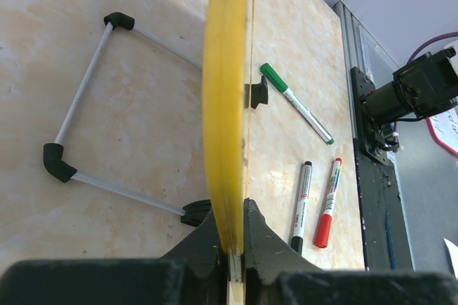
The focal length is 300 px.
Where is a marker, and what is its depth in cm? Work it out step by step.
Position in the image: (268, 71)
Edge pixels: (262, 65), (333, 143)
Size in pixels = √((333 - 262)² + (143 - 65)²) = 105 px
True size ≈ 14.4 cm
Depth = focal length × true size / size in pixels = 300 × 14.4 / 105 = 41.1 cm
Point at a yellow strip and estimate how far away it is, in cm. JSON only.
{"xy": [224, 48], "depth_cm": 6.1}
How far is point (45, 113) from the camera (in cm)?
19.8
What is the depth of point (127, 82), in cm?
24.7
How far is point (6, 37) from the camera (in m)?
0.20
